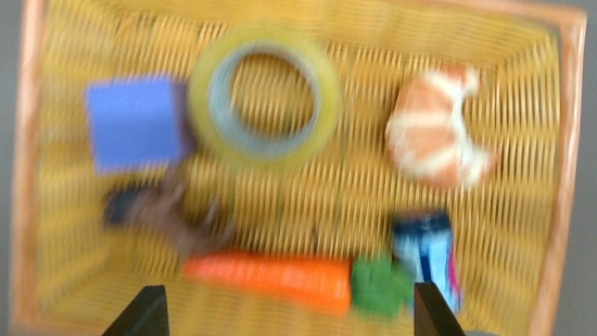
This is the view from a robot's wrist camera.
> Treating the picture as a map oriented with south at the top, which is further south: the croissant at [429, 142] or the carrot?
the croissant
> Project the centers of the croissant and the carrot onto the image's horizontal axis. Which end of the resulting interval, right or left, comes from the croissant?
right
> In the image, which direction should the carrot be nudged to increase its distance from the croissant, right or left?
left
